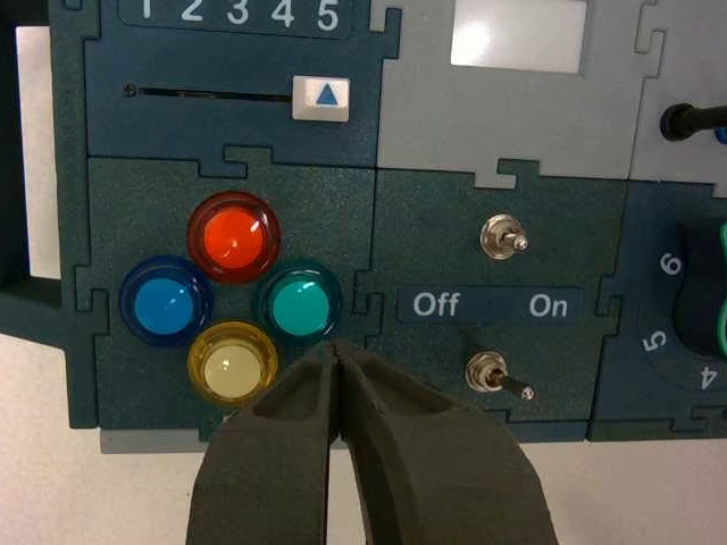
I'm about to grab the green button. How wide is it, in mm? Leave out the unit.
28

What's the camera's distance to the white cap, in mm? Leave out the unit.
155

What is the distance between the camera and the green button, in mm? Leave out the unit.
172

